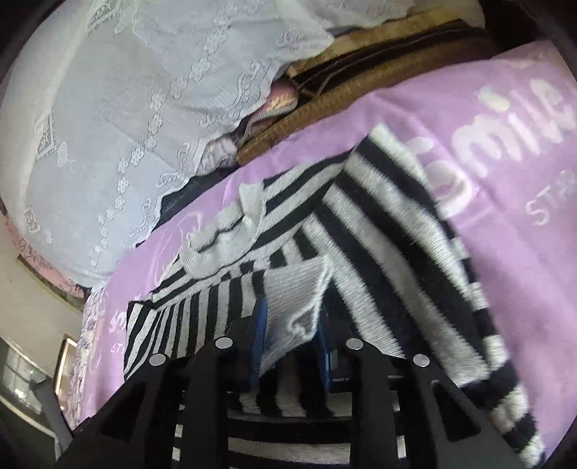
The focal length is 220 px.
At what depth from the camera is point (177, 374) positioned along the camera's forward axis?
0.066 m

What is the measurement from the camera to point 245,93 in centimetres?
35.3

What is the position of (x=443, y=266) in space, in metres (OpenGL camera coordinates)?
(0.071, -0.010, -0.085)

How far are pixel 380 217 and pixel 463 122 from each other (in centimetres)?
12.9

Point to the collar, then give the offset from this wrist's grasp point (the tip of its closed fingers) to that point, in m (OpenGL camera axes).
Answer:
[216, 248], offset (-0.088, 0.032, -0.125)

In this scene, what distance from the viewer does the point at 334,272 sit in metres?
0.142

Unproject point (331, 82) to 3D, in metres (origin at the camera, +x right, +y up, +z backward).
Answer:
(0.082, 0.321, -0.352)

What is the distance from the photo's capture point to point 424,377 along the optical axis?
5.6 cm

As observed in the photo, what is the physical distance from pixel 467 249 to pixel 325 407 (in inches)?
4.58

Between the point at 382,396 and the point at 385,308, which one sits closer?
the point at 382,396

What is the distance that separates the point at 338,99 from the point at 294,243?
0.346m

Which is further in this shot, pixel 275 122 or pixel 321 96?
pixel 275 122

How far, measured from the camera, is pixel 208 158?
1.529 ft

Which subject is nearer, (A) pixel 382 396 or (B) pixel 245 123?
(A) pixel 382 396

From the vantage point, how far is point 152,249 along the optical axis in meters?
0.461

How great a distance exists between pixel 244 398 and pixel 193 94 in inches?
19.24

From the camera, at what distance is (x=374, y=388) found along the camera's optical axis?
0.182 ft

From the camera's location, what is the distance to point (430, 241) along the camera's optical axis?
0.093 metres
